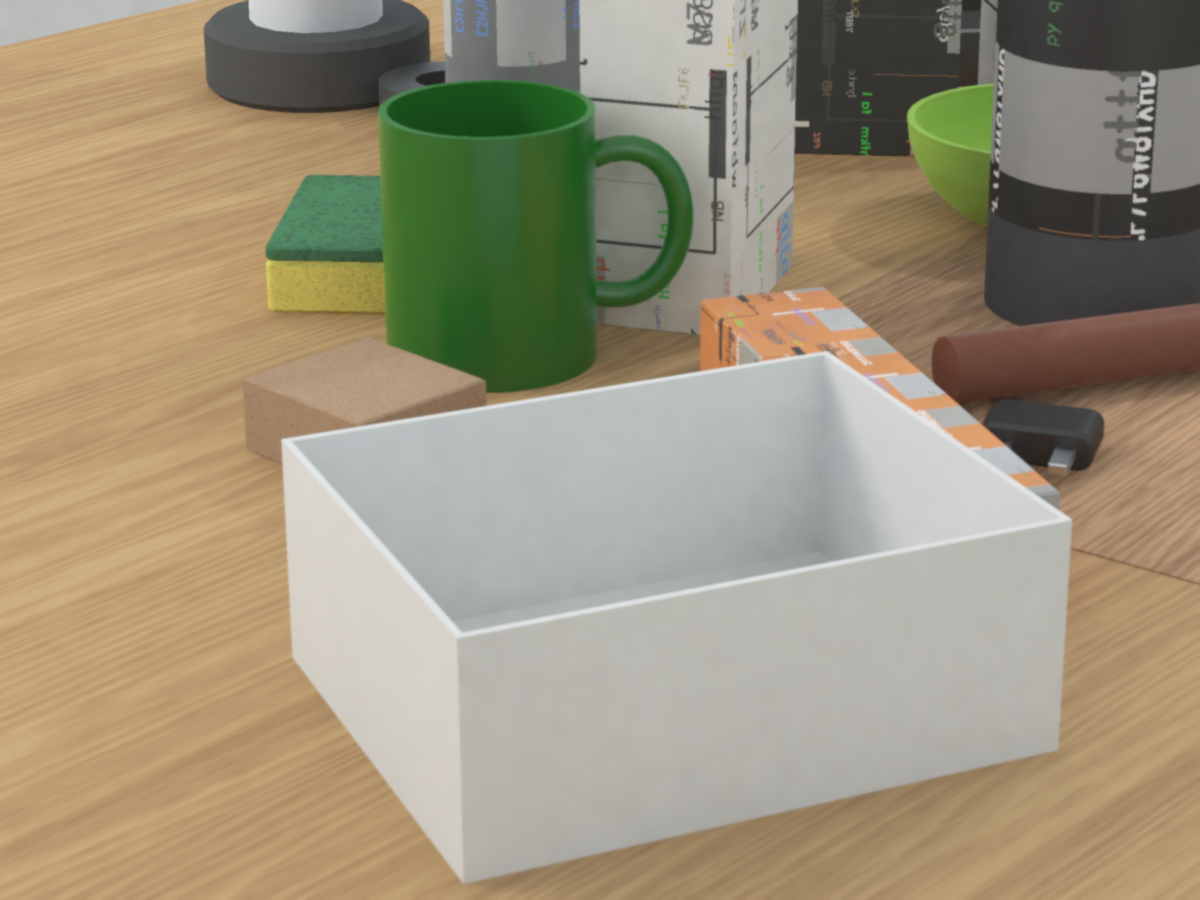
Query: Is the mug located at 507,228 less than 60 centimetres away from where the picture was taken? Write 1 for yes and 0 for no.
Result: 0
Query: Is the charger located at 1047,433 less than 220 centimetres away from where the picture was taken? Write 1 for yes and 0 for no.
Result: 1
Query: Is the spot at 1179,63 less than 160 centimetres away from where the picture was taken? Write 1 for yes and 0 for no.
Result: 1
Query: Is the bin located at 681,666 less than 40 centimetres away from where the picture was taken? Write 1 for yes and 0 for no.
Result: 0
Query: Is the spot at 44,81 less than 300 centimetres away from where the picture was taken? Write 1 for yes and 0 for no.
Result: 1
Query: Is the spot at 797,168 less than 86 centimetres away from where the picture was taken? Write 1 for yes and 0 for no.
Result: 0
Query: Tell which is farther away: the spot at 407,166 or the spot at 377,170.
Result: the spot at 377,170
